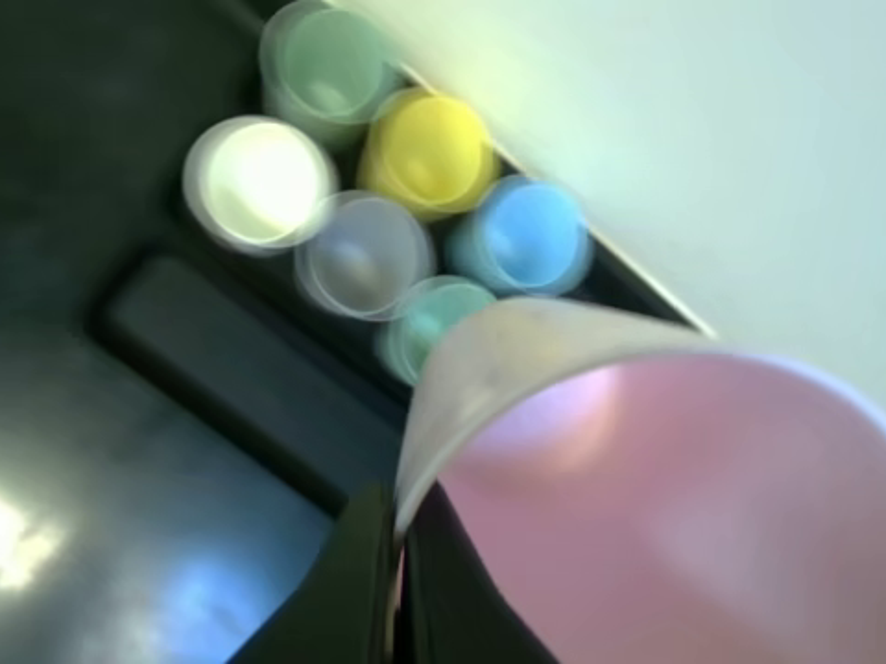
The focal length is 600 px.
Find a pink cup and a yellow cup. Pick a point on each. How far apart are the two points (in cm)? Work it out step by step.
Pink cup: at (696, 504), depth ≈ 12.9 cm
Yellow cup: at (429, 159), depth ≈ 37.5 cm
Gap across the image ≈ 15.0 cm
Depth gap = 37.5 - 12.9 = 24.6 cm
Total distance = √(gap across the image² + depth gap²) = √(15.0² + 24.6²) = 28.8 cm
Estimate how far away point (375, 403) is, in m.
0.441
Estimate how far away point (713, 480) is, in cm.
12.6
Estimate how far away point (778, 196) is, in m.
0.320
